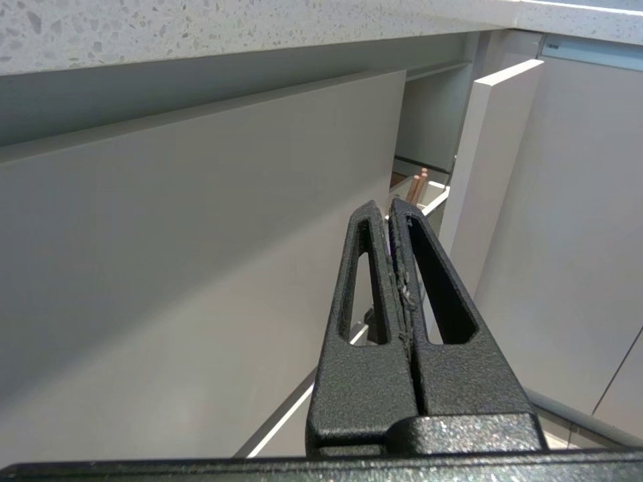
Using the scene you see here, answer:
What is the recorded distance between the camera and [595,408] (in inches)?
33.86

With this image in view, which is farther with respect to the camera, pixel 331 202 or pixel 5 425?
pixel 331 202

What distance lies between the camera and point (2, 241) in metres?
0.188

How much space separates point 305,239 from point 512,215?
55.4 cm

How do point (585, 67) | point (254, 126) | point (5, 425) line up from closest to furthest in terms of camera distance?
point (5, 425), point (254, 126), point (585, 67)

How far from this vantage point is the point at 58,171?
198mm

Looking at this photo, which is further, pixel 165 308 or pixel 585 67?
pixel 585 67

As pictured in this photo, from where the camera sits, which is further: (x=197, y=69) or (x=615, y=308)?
(x=615, y=308)

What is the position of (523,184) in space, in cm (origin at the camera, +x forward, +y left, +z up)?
(76.7, -36.3, 10.2)

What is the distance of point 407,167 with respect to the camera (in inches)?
31.39

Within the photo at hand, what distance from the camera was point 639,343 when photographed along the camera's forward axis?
76.3 cm

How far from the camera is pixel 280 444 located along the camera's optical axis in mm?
487

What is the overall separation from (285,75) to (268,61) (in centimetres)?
2.5

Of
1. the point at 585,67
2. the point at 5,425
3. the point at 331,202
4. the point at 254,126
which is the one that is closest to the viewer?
the point at 5,425

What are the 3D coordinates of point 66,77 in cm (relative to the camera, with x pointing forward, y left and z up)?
(19.8, 11.2, 7.2)

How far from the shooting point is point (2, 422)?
21.3 centimetres

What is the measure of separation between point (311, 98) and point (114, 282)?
0.192 meters

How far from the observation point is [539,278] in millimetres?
819

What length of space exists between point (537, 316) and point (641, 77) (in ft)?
1.518

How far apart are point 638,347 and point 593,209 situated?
285 mm

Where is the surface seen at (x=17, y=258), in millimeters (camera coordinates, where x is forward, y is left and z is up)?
(195, 132, -7)

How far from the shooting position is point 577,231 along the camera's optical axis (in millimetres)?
748

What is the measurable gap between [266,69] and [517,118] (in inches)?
17.29
